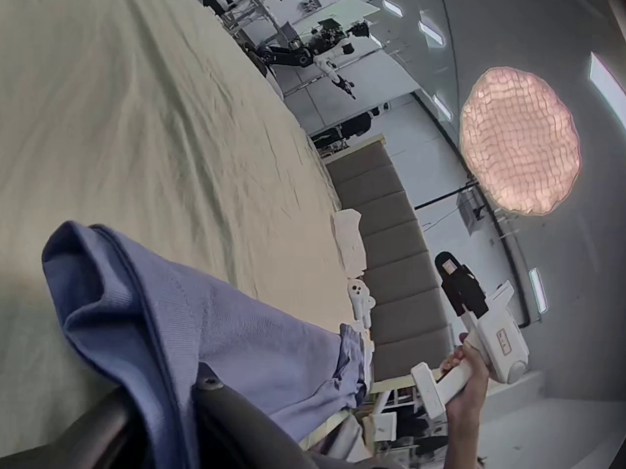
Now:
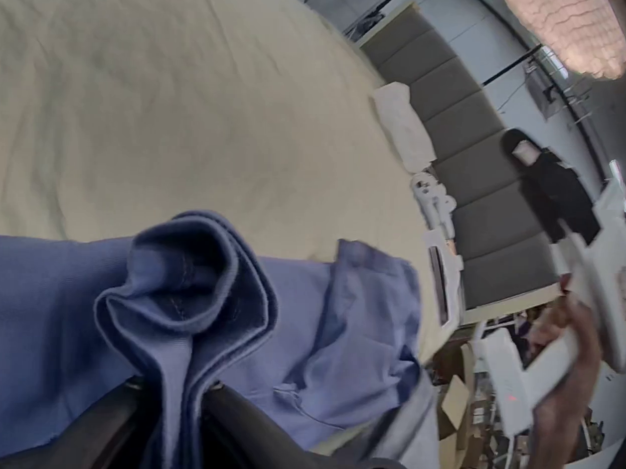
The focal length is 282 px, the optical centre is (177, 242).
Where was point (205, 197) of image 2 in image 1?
[281, 295]
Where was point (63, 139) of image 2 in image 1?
[242, 254]
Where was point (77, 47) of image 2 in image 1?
[232, 180]
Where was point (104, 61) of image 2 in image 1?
[244, 197]
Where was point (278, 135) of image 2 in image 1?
[298, 257]
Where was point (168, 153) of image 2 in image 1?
[270, 268]
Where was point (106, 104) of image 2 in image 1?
[250, 232]
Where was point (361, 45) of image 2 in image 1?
[326, 164]
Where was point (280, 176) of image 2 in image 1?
[300, 284]
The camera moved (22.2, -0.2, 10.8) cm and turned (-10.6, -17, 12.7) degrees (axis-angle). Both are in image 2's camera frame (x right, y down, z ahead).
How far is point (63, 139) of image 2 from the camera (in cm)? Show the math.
Same point in image 1: (242, 254)
Lens distortion: too large to triangulate
Depth ≈ 15.8 cm
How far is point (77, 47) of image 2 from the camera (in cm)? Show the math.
Same point in image 1: (232, 180)
Lens distortion: too large to triangulate
Depth ≈ 18.7 cm
